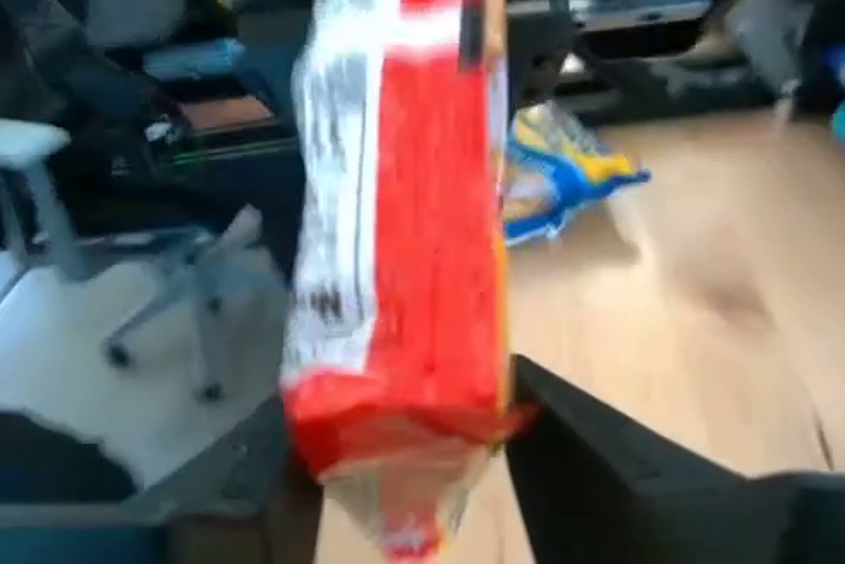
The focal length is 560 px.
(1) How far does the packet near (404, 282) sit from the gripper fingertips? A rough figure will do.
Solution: Roughly 4 cm
